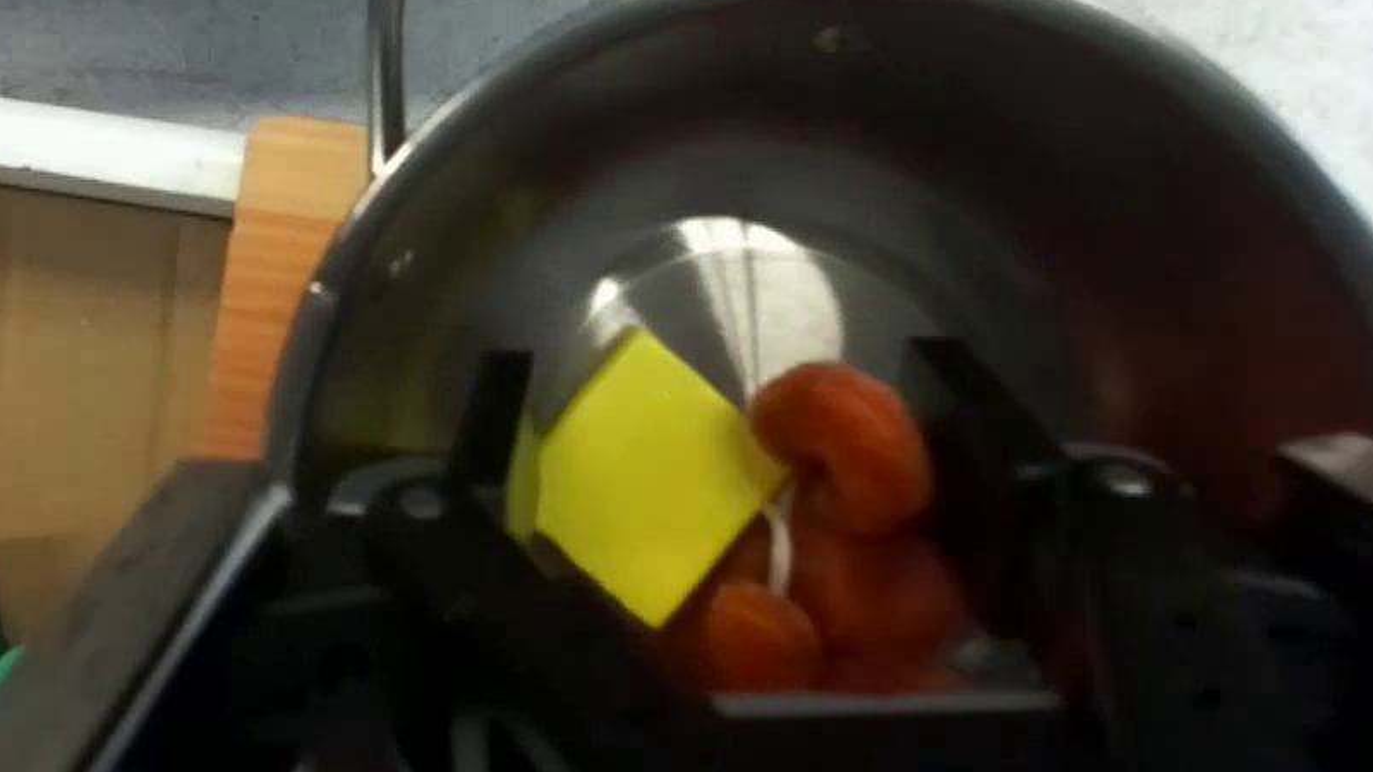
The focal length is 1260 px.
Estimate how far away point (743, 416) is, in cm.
18.2
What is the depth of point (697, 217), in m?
0.18
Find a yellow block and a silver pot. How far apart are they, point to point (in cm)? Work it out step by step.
Yellow block: at (659, 472), depth ≈ 18.1 cm
Silver pot: at (834, 151), depth ≈ 17.8 cm
Gap across the image ≈ 5.2 cm
Depth gap = 18.1 - 17.8 = 0.3 cm
Distance = √(gap across the image² + depth gap²) = √(5.2² + 0.3²) = 5.2 cm
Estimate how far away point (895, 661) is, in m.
0.16
